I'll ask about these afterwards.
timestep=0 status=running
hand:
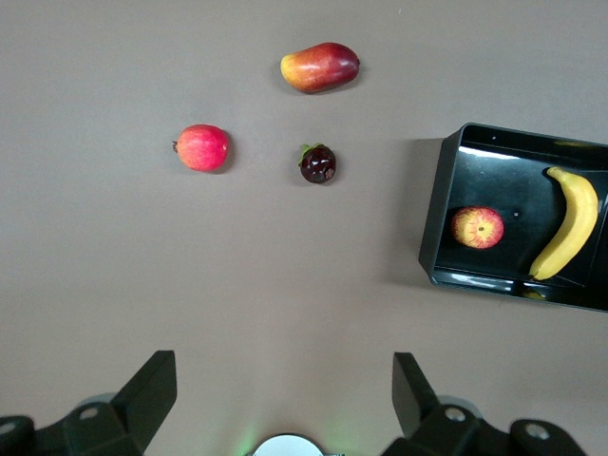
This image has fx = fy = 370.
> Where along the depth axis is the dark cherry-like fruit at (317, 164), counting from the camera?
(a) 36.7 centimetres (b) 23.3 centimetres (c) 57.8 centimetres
c
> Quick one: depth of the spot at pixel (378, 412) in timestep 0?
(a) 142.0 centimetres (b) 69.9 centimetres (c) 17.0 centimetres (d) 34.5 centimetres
b
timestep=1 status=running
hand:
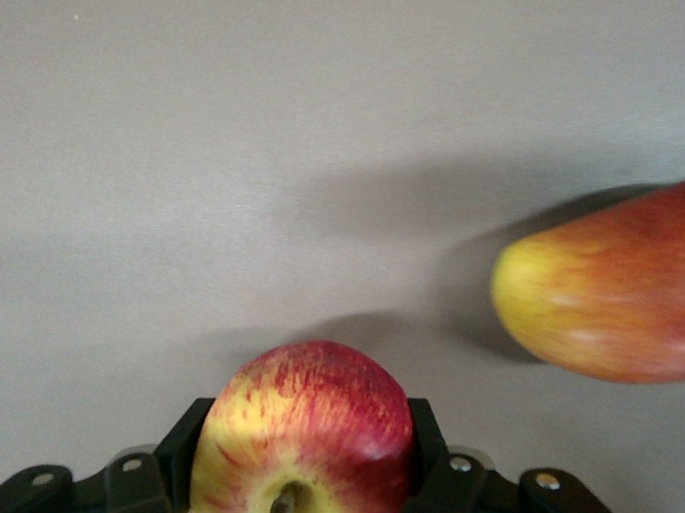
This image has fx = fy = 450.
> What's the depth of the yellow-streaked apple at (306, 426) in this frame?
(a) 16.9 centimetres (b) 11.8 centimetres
b
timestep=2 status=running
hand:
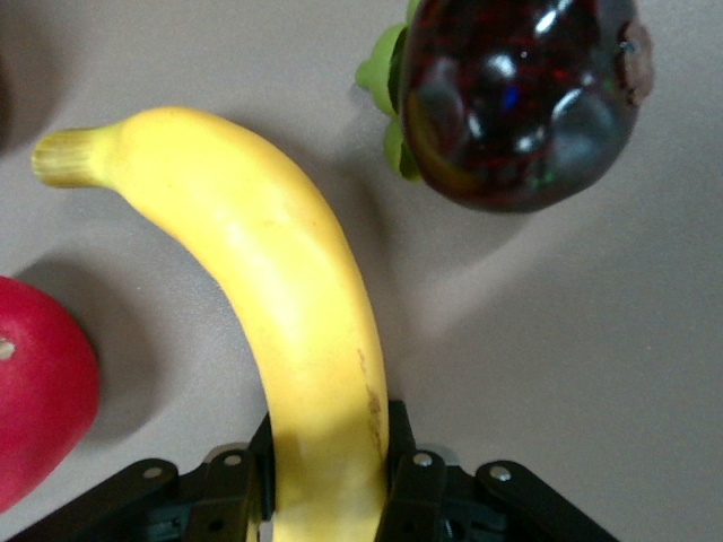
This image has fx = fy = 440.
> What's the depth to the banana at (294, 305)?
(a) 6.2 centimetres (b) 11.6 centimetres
b
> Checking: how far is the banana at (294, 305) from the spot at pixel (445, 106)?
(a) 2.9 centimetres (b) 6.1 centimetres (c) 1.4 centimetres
b
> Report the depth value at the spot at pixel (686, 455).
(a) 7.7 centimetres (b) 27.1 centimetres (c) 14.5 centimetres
c
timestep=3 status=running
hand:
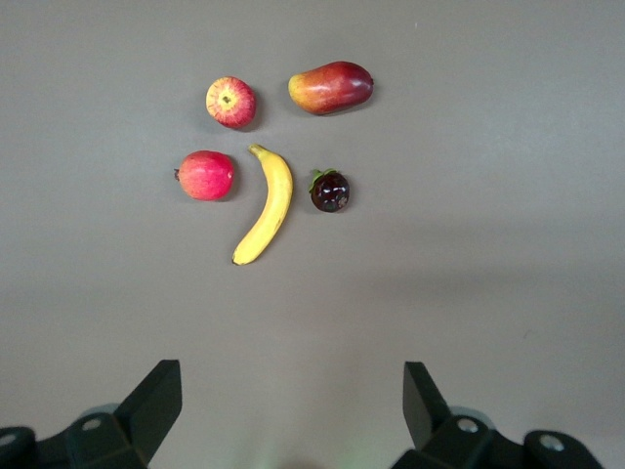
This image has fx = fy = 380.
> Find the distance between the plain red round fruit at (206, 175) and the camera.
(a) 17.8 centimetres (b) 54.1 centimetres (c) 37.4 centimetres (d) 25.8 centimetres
b
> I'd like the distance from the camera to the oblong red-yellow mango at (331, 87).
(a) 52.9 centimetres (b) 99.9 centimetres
a
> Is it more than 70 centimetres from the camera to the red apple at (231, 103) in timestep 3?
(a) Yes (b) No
b
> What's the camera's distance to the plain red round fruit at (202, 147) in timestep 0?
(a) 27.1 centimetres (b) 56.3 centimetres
b
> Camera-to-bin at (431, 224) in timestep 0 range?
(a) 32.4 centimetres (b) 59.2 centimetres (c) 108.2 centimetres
b
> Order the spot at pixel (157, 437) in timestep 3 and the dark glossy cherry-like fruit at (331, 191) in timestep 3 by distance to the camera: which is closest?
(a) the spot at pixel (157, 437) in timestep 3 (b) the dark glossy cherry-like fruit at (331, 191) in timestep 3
a
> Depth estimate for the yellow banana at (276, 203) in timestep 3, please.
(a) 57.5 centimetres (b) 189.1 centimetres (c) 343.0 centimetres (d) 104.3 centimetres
a
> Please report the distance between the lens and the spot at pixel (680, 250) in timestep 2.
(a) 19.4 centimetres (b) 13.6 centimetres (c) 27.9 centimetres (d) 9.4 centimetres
b
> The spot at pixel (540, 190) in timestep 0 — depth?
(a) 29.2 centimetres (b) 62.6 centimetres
b
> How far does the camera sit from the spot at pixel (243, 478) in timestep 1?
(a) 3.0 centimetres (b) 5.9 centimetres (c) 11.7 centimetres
c
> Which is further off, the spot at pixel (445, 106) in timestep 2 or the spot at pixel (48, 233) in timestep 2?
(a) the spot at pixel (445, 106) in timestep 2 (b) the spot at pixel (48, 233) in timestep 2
b
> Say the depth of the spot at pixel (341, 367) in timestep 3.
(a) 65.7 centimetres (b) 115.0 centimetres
a
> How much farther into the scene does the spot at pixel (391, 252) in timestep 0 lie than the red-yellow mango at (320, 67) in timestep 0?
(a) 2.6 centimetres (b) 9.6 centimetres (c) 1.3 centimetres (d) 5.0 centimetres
b
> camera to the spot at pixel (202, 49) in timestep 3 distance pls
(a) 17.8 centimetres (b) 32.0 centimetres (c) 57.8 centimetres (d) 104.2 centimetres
c
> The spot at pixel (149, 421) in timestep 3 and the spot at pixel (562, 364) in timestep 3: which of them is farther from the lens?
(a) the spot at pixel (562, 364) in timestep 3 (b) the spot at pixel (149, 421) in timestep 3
a
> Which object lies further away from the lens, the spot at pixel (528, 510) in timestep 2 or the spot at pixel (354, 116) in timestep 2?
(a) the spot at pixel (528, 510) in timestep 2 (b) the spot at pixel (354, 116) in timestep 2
b
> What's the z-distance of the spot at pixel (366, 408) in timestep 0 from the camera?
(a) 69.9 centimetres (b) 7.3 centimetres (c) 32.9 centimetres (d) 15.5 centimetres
a
